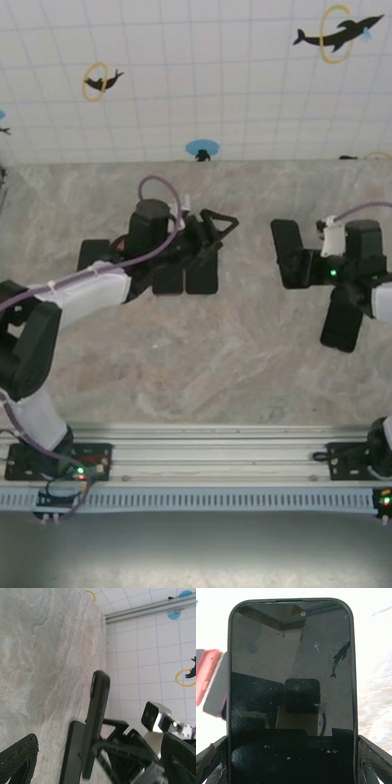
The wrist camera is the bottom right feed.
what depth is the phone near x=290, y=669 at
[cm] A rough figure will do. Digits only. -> 9
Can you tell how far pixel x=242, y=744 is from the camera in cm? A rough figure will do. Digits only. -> 9
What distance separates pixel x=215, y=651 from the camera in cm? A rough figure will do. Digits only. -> 40
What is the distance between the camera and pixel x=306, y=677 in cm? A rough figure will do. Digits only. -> 9
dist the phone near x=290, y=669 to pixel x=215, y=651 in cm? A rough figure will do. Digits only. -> 37
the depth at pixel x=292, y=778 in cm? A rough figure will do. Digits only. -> 8
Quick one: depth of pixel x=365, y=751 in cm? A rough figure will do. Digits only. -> 8
